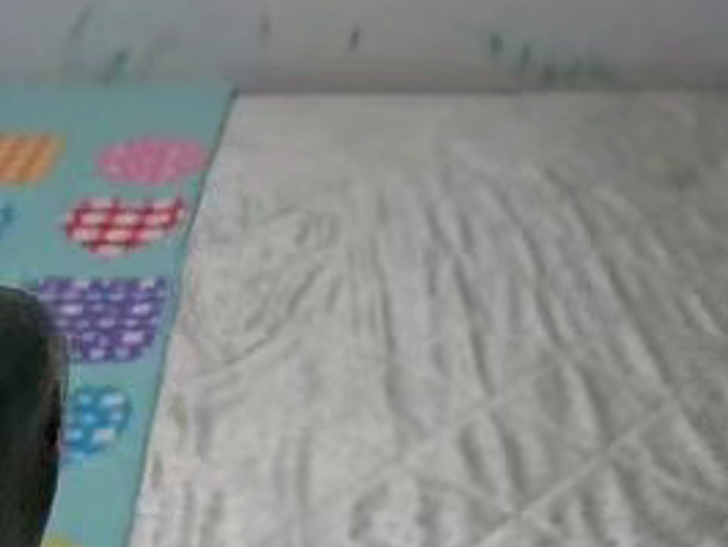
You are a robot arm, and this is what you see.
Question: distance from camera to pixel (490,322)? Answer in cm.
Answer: 93.9 cm.

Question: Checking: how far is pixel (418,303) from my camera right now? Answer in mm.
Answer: 970 mm.

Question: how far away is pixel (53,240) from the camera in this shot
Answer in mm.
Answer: 1080 mm.

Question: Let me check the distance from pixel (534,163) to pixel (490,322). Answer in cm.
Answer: 36.5 cm.

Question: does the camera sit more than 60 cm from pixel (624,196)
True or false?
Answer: True.

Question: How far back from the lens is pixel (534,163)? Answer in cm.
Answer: 125.4 cm.

